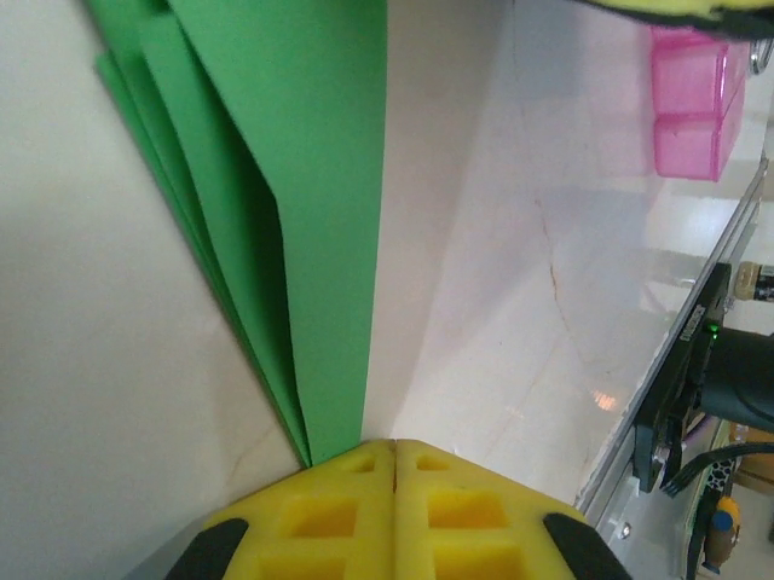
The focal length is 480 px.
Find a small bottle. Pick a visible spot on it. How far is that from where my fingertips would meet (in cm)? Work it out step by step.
Where the fingertips would meet: at (395, 466), depth ≈ 9.4 cm
Small bottle: at (756, 278), depth ≈ 46.6 cm
Forward = object depth - fingertip depth = 46.6 - 9.4 = 37.2 cm
Right of the fingertips ≈ 36.4 cm
Down from the fingertips ≈ -4.6 cm
Distance = √(forward² + right² + down²) = √(37.2² + 36.4² + (-4.6)²) = 52.2 cm
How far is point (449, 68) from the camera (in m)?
0.088
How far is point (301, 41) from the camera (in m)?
0.061
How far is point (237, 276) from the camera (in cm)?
6.2
